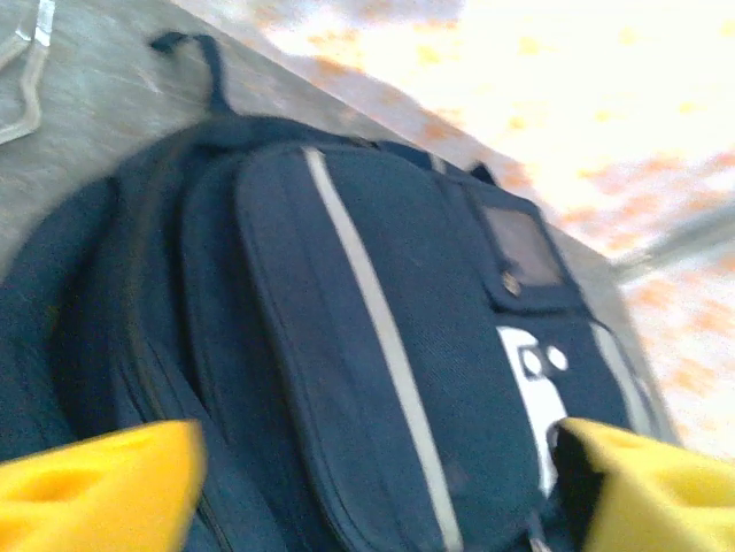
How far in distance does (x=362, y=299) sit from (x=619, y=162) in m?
0.499

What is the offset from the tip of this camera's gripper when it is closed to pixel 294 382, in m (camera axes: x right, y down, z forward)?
(-0.030, 0.010, 0.097)

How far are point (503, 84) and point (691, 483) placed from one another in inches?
18.15

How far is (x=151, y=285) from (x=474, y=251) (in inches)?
9.10

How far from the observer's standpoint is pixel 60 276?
16.8 centimetres

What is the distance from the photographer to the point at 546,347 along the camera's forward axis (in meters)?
0.342

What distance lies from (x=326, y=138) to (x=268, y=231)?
0.430 ft

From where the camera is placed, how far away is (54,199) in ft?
0.770

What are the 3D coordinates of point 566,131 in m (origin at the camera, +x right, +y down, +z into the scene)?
(0.239, -0.169, 0.523)

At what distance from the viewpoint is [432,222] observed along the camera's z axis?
0.308 meters

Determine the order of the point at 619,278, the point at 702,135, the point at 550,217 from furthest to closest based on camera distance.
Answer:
the point at 619,278, the point at 550,217, the point at 702,135

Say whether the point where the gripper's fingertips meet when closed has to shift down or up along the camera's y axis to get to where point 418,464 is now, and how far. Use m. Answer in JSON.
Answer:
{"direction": "down", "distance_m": 0.050}

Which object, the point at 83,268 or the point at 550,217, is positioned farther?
the point at 550,217

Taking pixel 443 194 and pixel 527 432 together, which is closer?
pixel 527 432

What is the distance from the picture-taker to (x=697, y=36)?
16.85 inches

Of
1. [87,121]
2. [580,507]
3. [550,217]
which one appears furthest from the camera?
[550,217]

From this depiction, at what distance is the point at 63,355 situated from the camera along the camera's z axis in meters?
0.165

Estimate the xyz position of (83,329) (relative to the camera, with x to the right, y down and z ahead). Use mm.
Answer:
(-104, 20, 168)

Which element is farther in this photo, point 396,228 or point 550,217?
point 550,217

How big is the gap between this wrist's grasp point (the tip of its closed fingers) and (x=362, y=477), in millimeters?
104

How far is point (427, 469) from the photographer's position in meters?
0.207

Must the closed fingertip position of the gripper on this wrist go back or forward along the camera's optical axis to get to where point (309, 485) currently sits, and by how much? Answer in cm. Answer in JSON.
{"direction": "forward", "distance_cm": 8.6}

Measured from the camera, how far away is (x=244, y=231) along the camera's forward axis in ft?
0.722

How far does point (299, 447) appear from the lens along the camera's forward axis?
0.184m

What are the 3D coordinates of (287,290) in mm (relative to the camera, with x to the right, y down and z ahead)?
(-35, 6, 213)

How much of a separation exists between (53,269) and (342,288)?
12.4 cm

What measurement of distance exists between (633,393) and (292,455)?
1.108 ft
